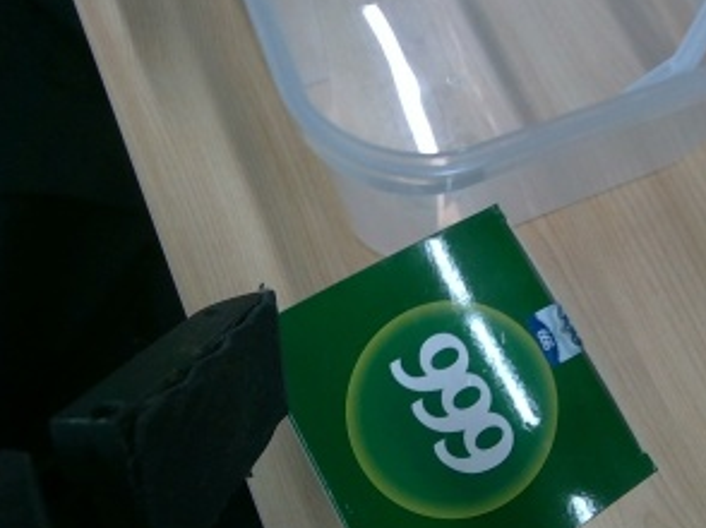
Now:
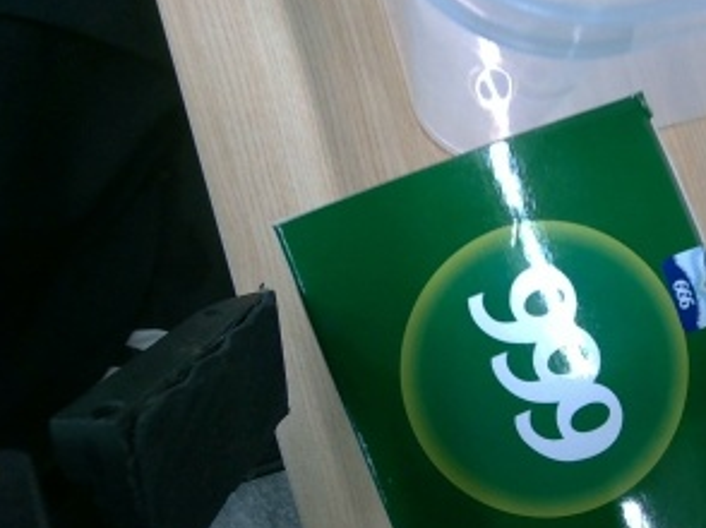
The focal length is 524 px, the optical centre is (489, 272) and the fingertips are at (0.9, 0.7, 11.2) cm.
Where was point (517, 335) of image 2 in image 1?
[428, 385]
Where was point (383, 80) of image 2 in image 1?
[321, 205]
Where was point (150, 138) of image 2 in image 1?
[129, 269]
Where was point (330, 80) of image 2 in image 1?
[278, 211]
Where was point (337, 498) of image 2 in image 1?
out of view
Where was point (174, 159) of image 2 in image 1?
[149, 284]
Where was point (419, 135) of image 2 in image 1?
[354, 244]
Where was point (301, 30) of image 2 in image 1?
[252, 175]
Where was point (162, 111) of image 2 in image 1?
[139, 246]
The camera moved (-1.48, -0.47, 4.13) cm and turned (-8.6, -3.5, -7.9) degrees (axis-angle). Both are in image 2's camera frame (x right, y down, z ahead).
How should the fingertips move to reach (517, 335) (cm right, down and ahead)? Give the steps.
Same point in image 1: (428, 385)
Lens distortion: small
Corrected for the turn = (428, 385) rotated by (8.6, 3.5, 7.9) degrees = (452, 298)
Shift in x = 452 − 517 = -65 px
Pixels from centre = 452 − 489 = -37 px
Depth = (focal length × move right − pixels from centre × move ahead) / shift = (524 × (-1.48) − (-37) × 4.13) / (-65) = (-775.52 − (-152.81)) / (-65) = -622.71 / (-65) = 9.6 cm
Right of the camera = (x − centre x) × depth / focal length = (517 − 489) × 9.6 / 524 = 0.5 cm
Down from the camera = (y − centre y) × depth / focal length = (335 − 272) × 9.6 / 524 = 1.2 cm
From the fingertips = (right, down, depth) − fingertips = (0.5, 1.2, 9.6) − (0.9, 0.7, 11.2) = (-0.4, 0.5, -1.6) cm
Between the fingers? yes
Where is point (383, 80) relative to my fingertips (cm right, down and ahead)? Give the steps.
Same point in image 1: (321, 205)
Lens distortion: small
Corrected for the turn = (321, 205) rotated by (8.6, 3.5, 7.9) degrees = (367, 104)
Shift in y = 104 − 80 = 24 px
Pixels from centre = 104 − 272 = -168 px
Depth = (focal length × move down − pixels from centre × move ahead) / shift = (524 × (-0.47) − (-168) × 4.13) / 24 = (-246.28 − (-693.84)) / 24 = 447.56 / 24 = 18.6 cm
Right of the camera = (x − centre x) × depth / focal length = (383 − 489) × 18.6 / 524 = -3.8 cm
Down from the camera = (y − centre y) × depth / focal length = (80 − 272) × 18.6 / 524 = -6.8 cm
From the fingertips = (right, down, depth) − fingertips = (-3.8, -6.8, 18.6) − (0.9, 0.7, 11.2) = (-4.7, -7.5, 7.4) cm
Between the fingers? no
